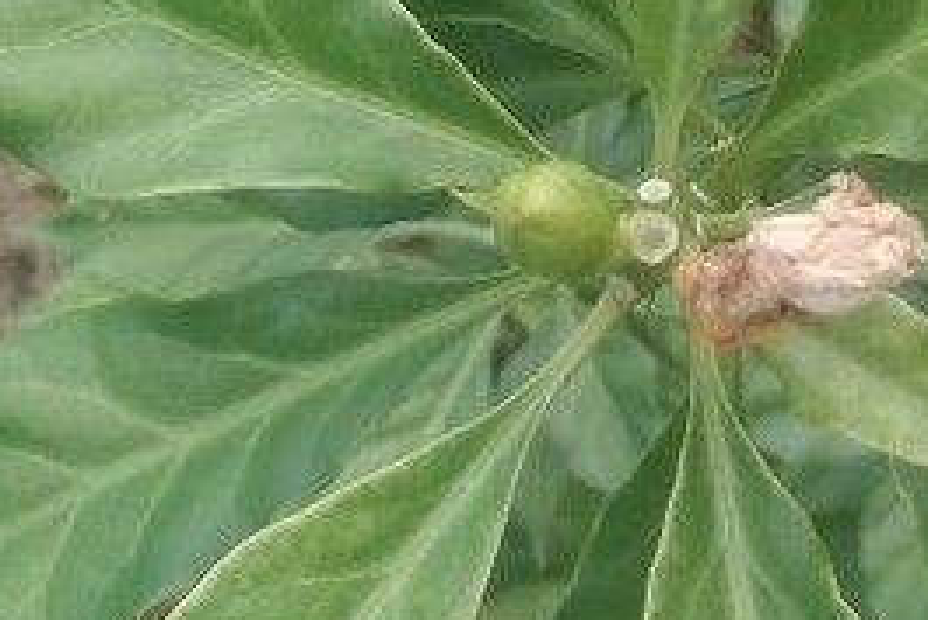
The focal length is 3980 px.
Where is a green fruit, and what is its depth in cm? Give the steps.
Location: (558, 222)
Endpoints: (488, 197), (618, 243)
Apparent size = sqrt((618 - 488)**2 + (243 - 197)**2) = 138 px
Real size ~ 1.6 cm
Distance from the camera = focal length * real size / apparent size = 3980 * 1.6 / 138 = 46.1 cm
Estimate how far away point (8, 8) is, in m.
0.487
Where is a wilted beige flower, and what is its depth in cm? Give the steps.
Location: (800, 264)
Endpoints: (684, 310), (922, 225)
Apparent size = sqrt((922 - 684)**2 + (310 - 225)**2) = 253 px
Real size ~ 2.8 cm
Distance from the camera = focal length * real size / apparent size = 3980 * 2.8 / 253 = 44.0 cm
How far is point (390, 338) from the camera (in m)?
0.560
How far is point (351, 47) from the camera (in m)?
0.491
